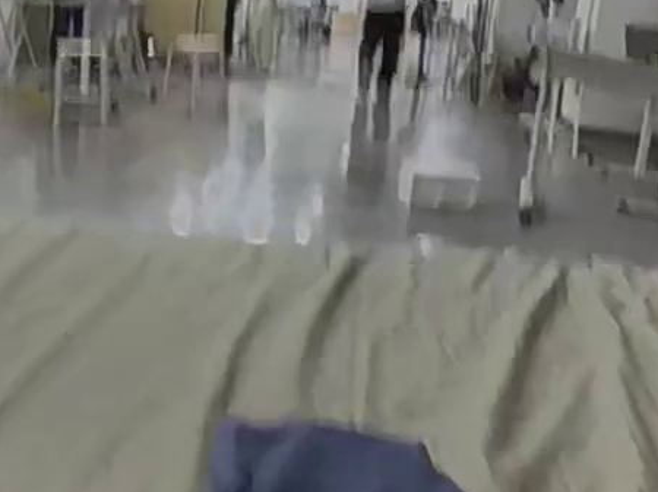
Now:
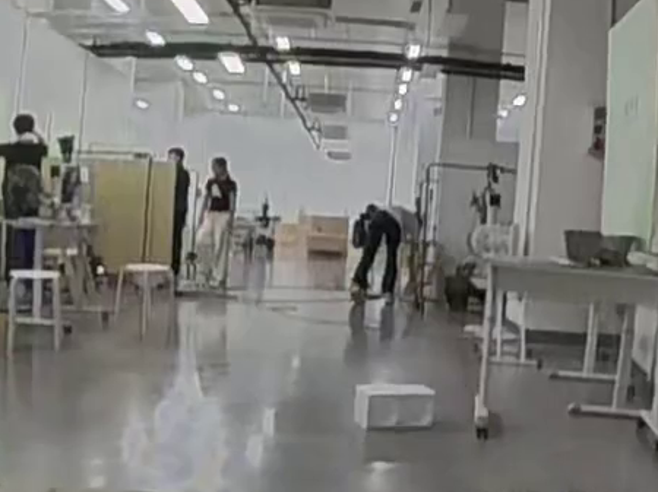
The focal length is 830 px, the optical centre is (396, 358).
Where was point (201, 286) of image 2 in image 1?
[253, 67]
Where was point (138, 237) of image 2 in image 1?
[189, 15]
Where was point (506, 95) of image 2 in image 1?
out of view
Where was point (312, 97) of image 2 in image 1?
out of view
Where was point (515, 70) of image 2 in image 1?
out of view
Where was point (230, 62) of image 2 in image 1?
out of view
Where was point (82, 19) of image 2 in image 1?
out of view
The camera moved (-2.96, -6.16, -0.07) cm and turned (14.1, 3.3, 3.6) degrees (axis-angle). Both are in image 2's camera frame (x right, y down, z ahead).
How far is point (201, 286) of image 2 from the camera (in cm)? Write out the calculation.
Match in image 1: (253, 67)
Lens distortion: too large to triangulate
Estimated depth ≈ 686.1 cm
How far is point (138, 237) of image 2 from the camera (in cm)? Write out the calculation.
Match in image 1: (189, 15)
Lens distortion: too large to triangulate
Estimated depth ≈ 671.1 cm
